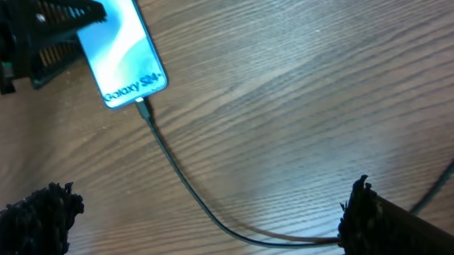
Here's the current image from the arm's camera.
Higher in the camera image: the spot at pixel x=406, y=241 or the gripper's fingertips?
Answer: The gripper's fingertips.
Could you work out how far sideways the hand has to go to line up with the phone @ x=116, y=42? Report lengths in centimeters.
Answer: 10.5 cm left.
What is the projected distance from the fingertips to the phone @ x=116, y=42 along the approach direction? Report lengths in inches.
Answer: 9.1 in.
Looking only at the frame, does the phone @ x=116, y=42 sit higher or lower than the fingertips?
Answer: Higher.
